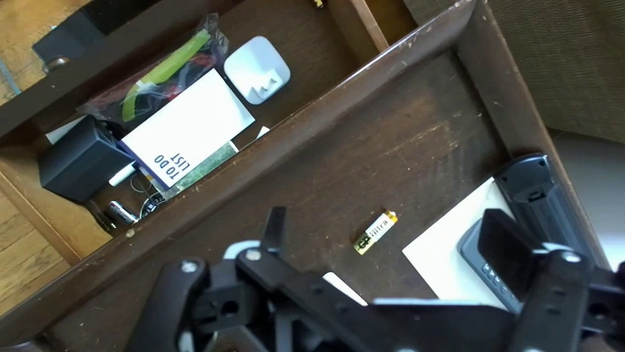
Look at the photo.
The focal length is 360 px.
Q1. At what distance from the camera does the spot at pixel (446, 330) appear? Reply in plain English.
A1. Approximately 8.6 centimeters.

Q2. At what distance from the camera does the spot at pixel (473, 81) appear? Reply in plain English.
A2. Approximately 34.2 centimeters.

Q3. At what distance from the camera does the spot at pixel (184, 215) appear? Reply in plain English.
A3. Approximately 29.6 centimeters.

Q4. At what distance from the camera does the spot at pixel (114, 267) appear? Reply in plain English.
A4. Approximately 30.1 centimeters.

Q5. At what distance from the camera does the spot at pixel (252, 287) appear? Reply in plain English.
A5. Approximately 10.8 centimeters.

